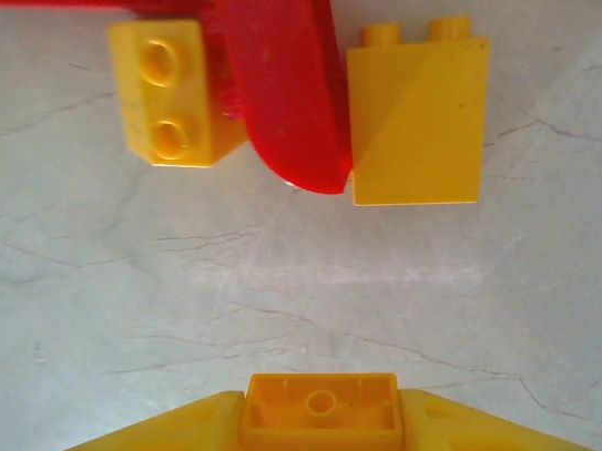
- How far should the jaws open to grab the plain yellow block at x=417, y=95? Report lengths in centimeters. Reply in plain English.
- Close to 3.1 cm.
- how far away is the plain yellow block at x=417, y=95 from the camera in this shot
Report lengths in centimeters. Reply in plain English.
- Roughly 10.1 cm from the viewpoint.
